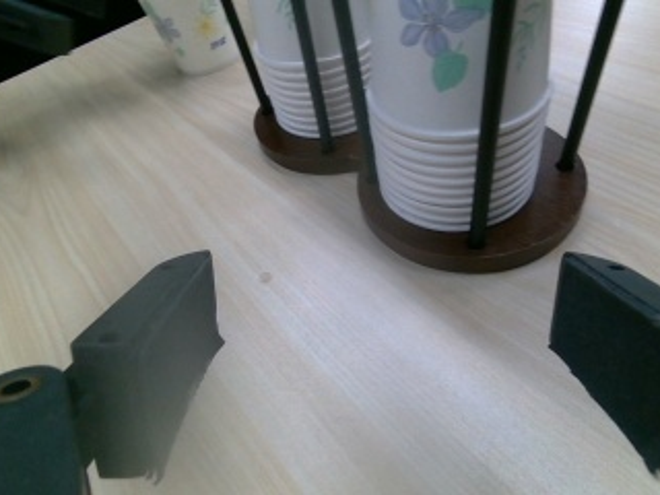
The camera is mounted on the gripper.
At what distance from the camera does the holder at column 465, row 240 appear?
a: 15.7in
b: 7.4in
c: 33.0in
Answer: b
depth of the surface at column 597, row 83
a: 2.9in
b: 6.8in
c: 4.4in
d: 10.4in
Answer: b
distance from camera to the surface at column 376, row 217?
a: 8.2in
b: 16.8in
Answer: a
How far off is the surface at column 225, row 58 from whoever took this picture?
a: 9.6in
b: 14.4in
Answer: b
